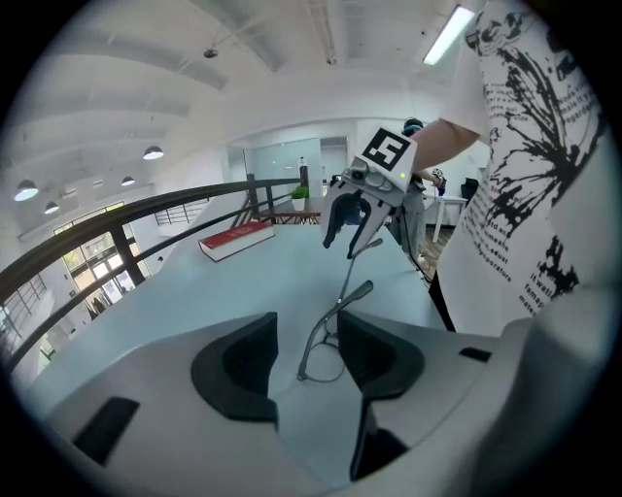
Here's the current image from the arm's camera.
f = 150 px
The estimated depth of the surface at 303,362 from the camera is 17.5 cm.
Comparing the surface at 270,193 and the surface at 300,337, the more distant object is the surface at 270,193.
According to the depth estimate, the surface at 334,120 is 247.3 cm from the camera.
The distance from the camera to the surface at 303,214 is 114.1 cm.
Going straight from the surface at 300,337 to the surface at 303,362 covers 4.4 cm.
